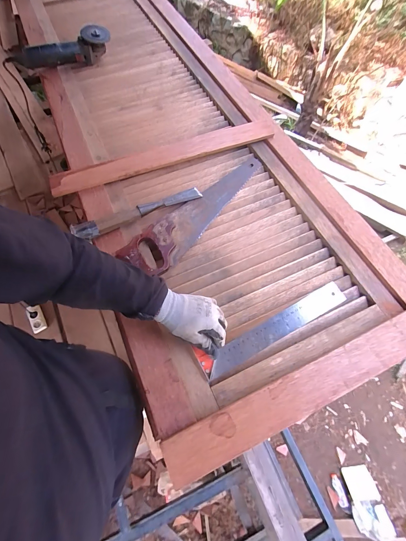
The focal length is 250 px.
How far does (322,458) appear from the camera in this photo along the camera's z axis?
1666mm

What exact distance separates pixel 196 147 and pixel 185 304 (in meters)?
0.447

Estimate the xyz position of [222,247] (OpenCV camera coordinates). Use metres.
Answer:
(0.042, -0.060, 0.593)

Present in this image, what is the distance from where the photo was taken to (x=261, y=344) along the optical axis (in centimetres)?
48.2

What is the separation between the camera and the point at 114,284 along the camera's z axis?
37.9 centimetres

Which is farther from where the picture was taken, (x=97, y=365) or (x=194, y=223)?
(x=194, y=223)

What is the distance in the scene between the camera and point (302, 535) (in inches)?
40.98

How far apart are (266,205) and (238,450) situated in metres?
0.509

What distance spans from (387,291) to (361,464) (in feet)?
5.373

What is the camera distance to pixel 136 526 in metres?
1.114

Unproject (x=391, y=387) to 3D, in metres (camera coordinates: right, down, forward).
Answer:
(1.233, 0.752, 1.823)

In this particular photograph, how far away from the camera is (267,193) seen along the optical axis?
0.655 m

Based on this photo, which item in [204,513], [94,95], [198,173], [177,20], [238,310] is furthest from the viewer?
[204,513]

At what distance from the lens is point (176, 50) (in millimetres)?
852

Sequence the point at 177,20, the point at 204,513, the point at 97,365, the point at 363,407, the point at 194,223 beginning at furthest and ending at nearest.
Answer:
the point at 363,407 → the point at 204,513 → the point at 177,20 → the point at 194,223 → the point at 97,365

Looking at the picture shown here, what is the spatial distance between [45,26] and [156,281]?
4.160 ft

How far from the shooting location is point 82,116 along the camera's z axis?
750 mm

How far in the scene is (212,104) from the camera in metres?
0.768

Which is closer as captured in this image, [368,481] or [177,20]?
[177,20]

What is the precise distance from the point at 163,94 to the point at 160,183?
0.376 m

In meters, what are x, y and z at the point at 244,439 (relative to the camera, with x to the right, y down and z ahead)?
(0.061, 0.263, 0.426)

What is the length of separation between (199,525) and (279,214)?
179.9cm

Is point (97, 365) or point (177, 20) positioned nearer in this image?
point (97, 365)
